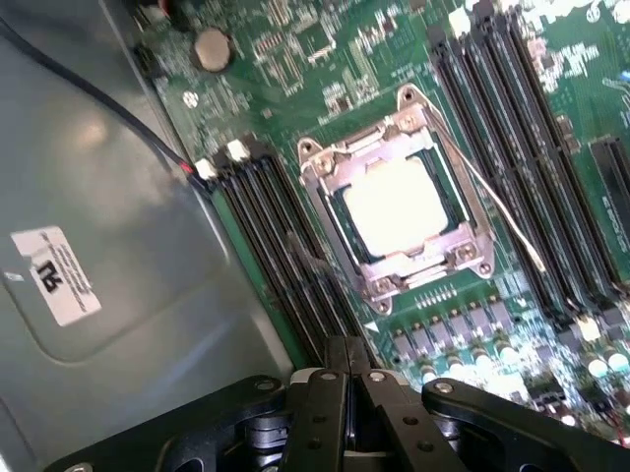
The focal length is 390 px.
| the green board at (325, 70) depth from viewpoint | 19.3 centimeters. |
| the socket at (463, 258) or pixel (276, 413) farther away | The socket at (463, 258). |
| distance camera to pixel (372, 281) | 20.2 centimeters. |
